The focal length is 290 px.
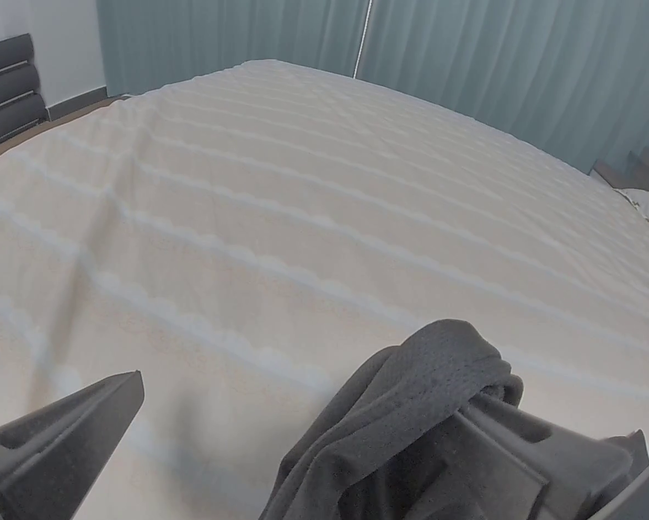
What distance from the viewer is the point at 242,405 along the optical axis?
0.508 feet

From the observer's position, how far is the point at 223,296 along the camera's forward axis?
0.661ft

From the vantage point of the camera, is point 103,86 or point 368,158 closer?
point 368,158

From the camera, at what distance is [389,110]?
0.68m

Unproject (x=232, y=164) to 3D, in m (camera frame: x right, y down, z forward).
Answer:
(-0.113, -0.119, 0.331)

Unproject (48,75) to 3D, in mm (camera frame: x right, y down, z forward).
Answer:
(-1529, -1045, 948)

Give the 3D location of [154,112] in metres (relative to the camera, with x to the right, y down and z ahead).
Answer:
(-0.284, -0.251, 0.393)

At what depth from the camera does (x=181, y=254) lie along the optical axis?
0.712 feet

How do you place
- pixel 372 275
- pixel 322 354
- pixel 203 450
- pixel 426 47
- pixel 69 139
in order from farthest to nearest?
pixel 426 47 > pixel 69 139 > pixel 372 275 > pixel 322 354 > pixel 203 450

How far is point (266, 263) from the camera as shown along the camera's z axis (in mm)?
234

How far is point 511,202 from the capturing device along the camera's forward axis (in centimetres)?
45.8

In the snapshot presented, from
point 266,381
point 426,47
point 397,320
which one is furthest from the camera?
point 426,47

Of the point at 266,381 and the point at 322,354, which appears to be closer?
the point at 266,381

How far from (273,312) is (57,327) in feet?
0.52

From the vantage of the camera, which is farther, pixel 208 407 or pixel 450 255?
pixel 450 255

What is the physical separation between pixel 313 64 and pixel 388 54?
34.8cm

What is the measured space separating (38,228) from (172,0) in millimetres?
1662

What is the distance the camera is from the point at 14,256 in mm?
163

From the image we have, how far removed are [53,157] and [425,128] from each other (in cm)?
73.3

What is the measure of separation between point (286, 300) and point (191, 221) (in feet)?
0.39

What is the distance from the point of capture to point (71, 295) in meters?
0.16

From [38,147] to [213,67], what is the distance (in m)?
1.37

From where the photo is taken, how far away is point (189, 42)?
1.19m
